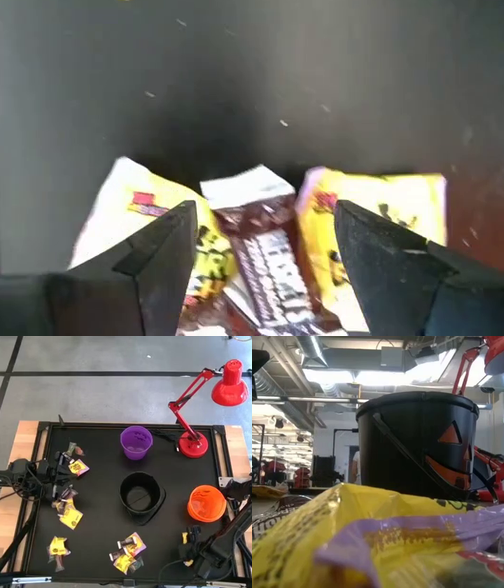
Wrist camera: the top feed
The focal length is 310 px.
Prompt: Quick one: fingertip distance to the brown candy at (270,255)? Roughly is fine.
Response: 2 cm

